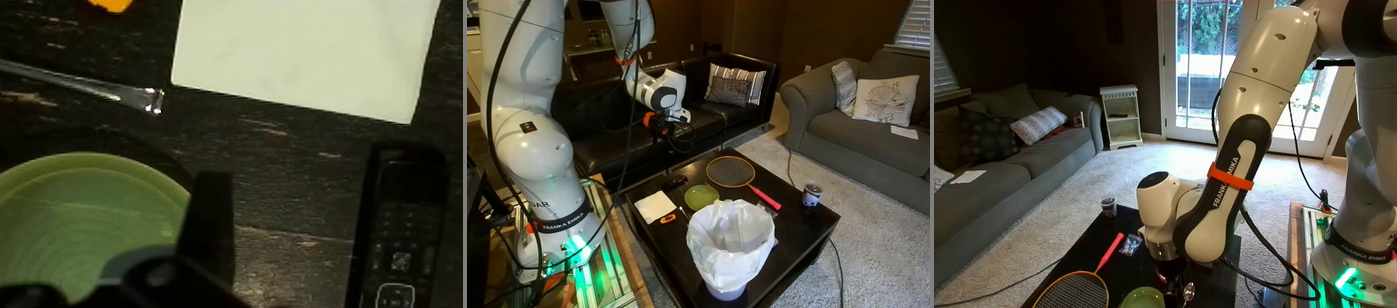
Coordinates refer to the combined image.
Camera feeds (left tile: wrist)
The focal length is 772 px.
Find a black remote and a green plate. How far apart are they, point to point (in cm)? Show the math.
Black remote: at (400, 249), depth ≈ 53.2 cm
Green plate: at (63, 217), depth ≈ 49.6 cm
Offset in the image plane ≈ 22.3 cm
Depth offset = 53.2 - 49.6 = 3.6 cm
Distance = sqrt(offset in the image plane^2 + depth offset^2) = sqrt(22.3^2 + 3.6^2) = 22.6 cm
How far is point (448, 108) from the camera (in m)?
0.530
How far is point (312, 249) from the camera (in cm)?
53.5
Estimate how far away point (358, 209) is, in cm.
53.5
